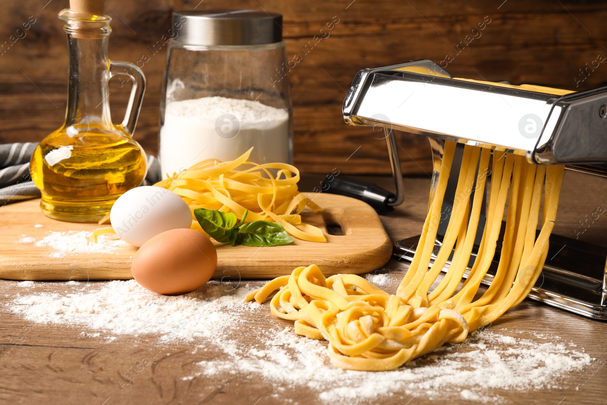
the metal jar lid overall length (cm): 9
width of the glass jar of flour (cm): 12
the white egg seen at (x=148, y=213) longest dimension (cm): 6
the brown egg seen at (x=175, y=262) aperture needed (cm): 4
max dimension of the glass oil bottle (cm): 16
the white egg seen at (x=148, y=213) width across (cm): 4
